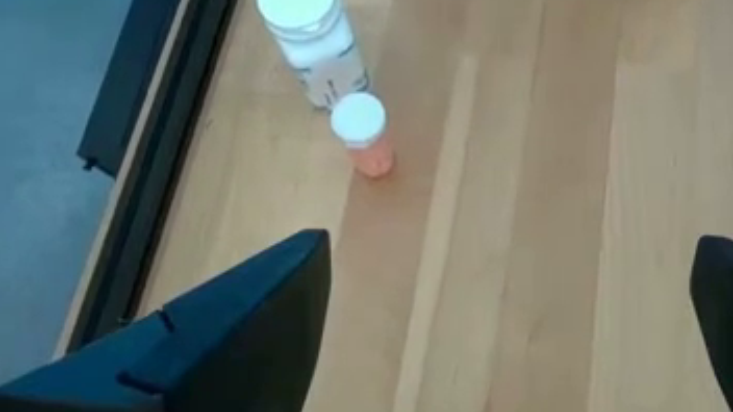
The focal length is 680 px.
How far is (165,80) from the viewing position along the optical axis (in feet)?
1.337

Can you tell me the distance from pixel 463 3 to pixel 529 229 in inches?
5.93

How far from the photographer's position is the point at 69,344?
37.0 cm

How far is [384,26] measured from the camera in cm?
41.3

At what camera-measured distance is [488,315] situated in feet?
1.155

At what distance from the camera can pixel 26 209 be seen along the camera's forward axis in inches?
53.41

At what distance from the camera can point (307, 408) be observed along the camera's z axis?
35.4 cm

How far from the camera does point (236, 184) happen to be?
0.398 m

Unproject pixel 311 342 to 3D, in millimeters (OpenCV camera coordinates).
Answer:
(-8, 20, 101)

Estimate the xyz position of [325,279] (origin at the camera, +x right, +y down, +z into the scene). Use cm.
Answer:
(-0.6, 1.1, 10.9)

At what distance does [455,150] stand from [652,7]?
153 millimetres

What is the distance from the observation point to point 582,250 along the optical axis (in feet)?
1.156

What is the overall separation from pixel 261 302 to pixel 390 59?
0.339 meters

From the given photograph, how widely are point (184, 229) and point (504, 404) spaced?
198mm

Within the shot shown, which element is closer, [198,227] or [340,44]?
[340,44]

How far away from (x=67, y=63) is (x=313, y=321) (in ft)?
4.942

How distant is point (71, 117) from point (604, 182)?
4.166 ft

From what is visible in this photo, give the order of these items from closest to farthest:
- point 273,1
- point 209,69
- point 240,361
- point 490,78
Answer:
point 240,361 < point 273,1 < point 490,78 < point 209,69

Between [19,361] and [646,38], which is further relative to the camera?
[19,361]

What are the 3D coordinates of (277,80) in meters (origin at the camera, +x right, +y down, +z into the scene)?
(-0.052, -0.077, 0.413)

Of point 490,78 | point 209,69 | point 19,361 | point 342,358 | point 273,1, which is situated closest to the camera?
point 273,1

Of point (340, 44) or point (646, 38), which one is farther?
point (646, 38)

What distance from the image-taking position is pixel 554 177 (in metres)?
0.366
